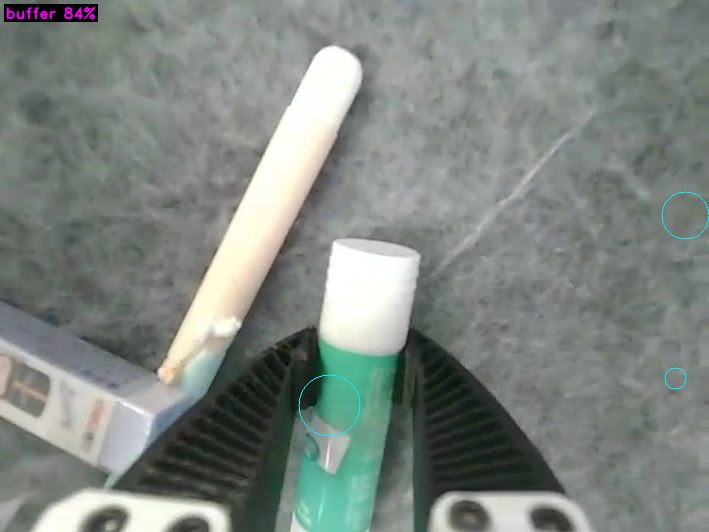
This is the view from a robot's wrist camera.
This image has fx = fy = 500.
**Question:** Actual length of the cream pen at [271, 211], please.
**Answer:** 8.5 centimeters

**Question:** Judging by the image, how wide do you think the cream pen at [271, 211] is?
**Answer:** 1.3 centimeters

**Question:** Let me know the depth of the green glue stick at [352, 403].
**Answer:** 11.0 centimeters

